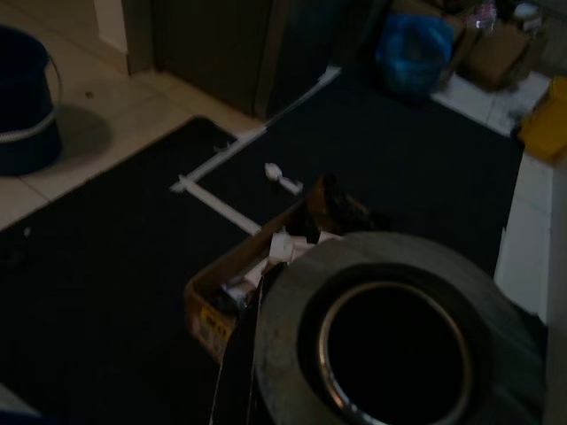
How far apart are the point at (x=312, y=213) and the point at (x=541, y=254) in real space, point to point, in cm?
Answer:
around 76.5 cm
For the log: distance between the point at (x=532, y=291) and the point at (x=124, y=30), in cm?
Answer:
around 135.3 cm
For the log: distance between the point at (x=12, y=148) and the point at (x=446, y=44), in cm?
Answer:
around 141.1 cm
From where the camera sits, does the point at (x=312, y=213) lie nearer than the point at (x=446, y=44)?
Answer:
yes
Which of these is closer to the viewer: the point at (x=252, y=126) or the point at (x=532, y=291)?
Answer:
the point at (x=532, y=291)
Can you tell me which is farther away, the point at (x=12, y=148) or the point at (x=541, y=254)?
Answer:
the point at (x=541, y=254)
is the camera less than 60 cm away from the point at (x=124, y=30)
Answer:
no
